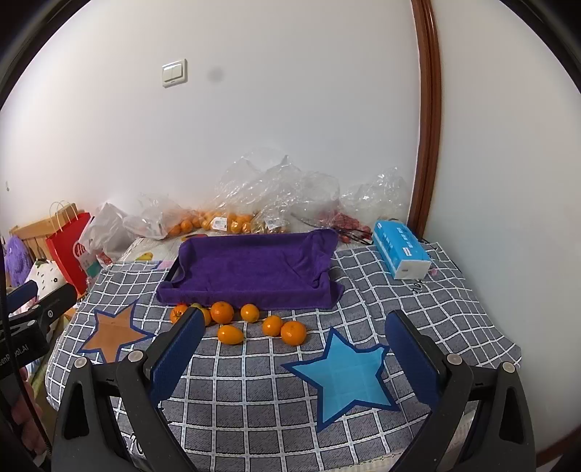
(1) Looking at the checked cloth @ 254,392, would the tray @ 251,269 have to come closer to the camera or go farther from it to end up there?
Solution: Closer
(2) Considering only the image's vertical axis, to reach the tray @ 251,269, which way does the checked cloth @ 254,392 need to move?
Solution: Up
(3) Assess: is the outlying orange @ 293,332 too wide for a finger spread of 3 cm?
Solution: Yes
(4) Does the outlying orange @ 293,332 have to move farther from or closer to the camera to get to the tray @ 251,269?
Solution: Farther
